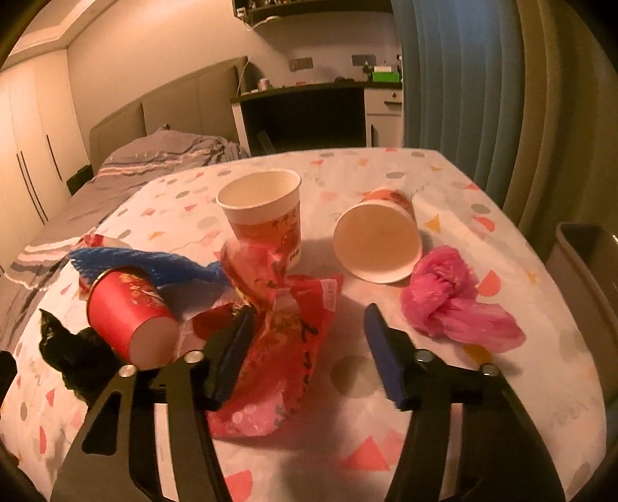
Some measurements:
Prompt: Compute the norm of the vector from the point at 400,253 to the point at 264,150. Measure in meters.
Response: Measured in 3D, the distance from the point at 400,253 to the point at 264,150 is 1.517 meters.

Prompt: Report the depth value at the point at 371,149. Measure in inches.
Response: The depth of the point at 371,149 is 19.2 inches.

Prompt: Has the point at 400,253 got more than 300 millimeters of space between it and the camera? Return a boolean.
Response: False

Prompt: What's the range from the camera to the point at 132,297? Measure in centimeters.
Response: From the lens, the point at 132,297 is about 14.3 centimeters away.

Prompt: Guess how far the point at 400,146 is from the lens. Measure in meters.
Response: Relative to the camera, the point at 400,146 sits at a depth of 1.185 meters.

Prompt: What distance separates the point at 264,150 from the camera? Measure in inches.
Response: Seen from the camera, the point at 264,150 lies at a depth of 58.5 inches.

